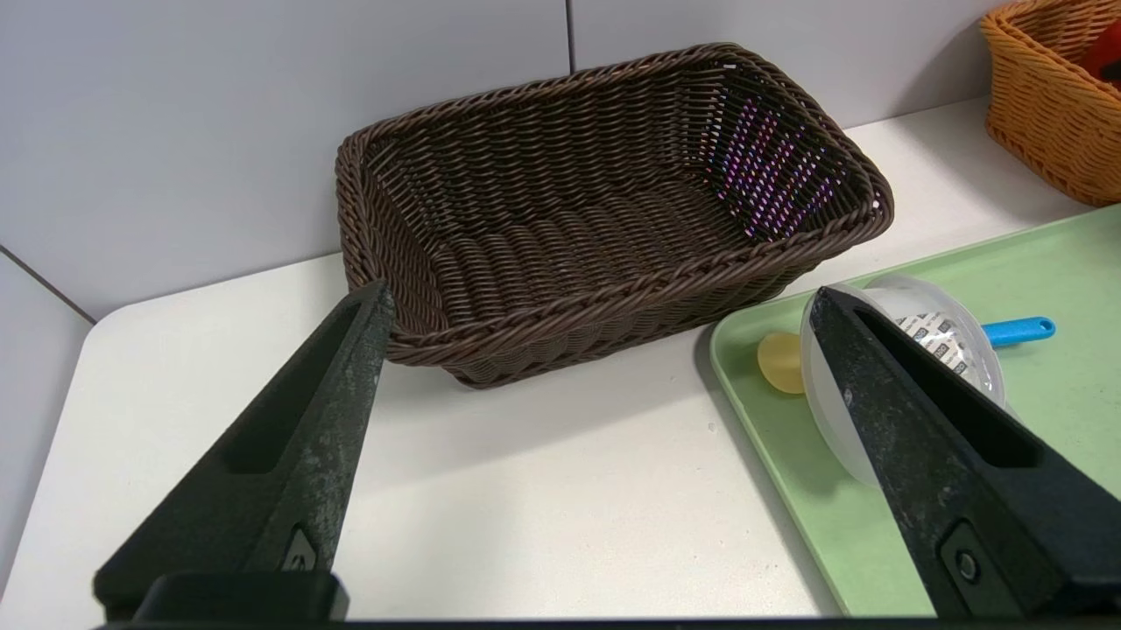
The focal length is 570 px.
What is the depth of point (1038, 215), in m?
0.422
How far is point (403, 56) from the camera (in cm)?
35.5
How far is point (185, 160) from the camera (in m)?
0.368
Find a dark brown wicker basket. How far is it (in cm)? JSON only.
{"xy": [603, 218], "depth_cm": 44.0}
